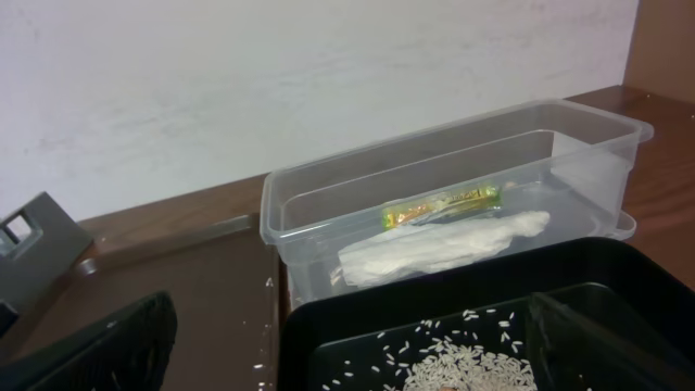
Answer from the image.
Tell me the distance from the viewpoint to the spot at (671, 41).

roughly 53.6 cm

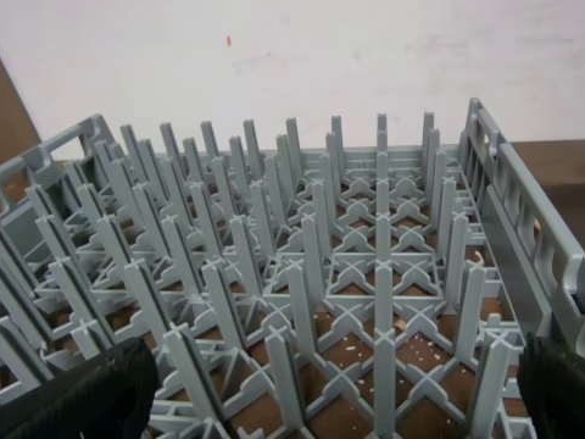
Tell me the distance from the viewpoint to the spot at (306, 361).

roughly 27.4 cm

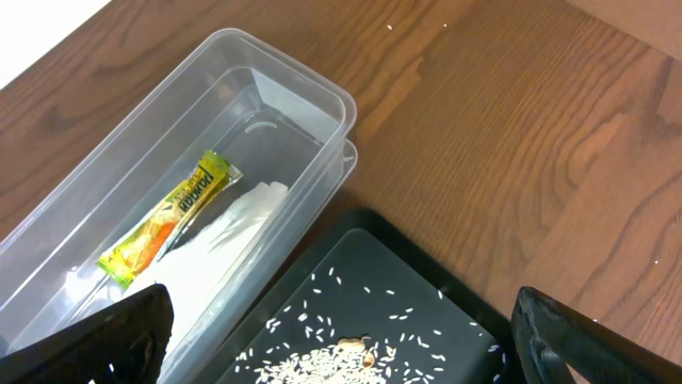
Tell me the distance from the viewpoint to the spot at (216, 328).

roughly 27.4 cm

